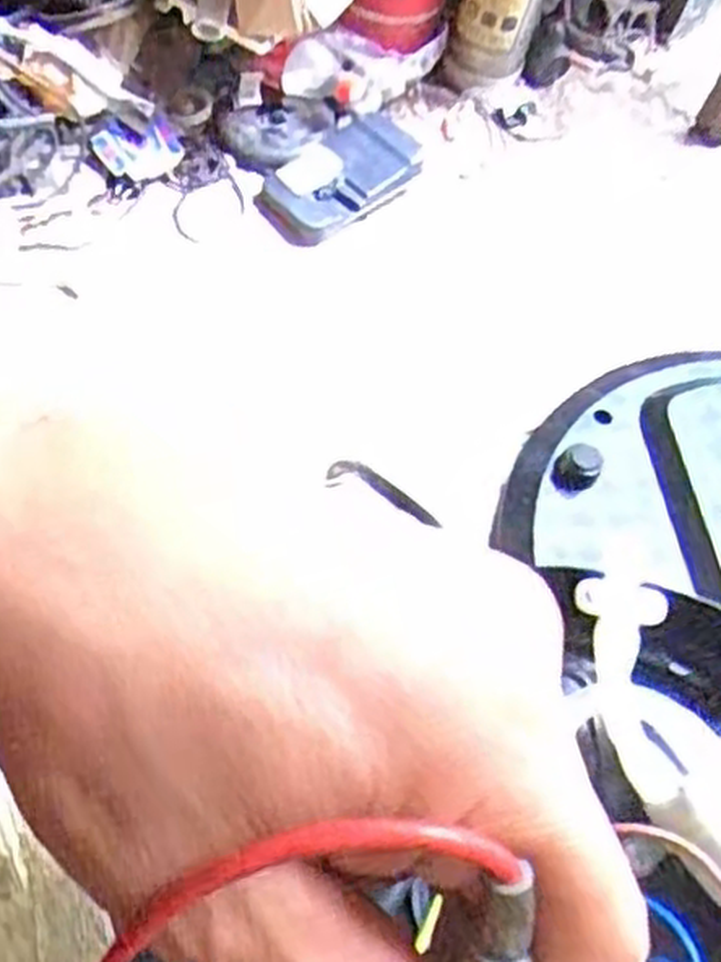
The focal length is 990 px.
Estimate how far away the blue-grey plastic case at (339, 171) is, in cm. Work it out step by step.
Endpoints: (271, 224), (407, 133)
True span ≈ 17.8 cm
Apparent span = √((407 − 271)² + (224 − 133)²) = 164 px
Depth = focal length × true span / apparent span = 990 × 17.8 / 164 = 107.5 cm
